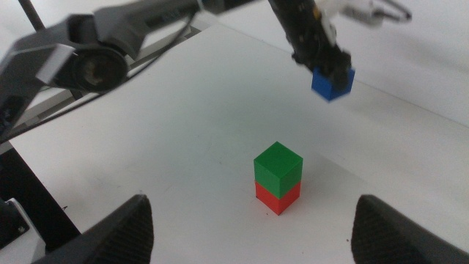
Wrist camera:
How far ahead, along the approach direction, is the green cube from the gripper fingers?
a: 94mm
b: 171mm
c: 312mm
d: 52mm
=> c
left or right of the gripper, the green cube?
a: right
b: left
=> a
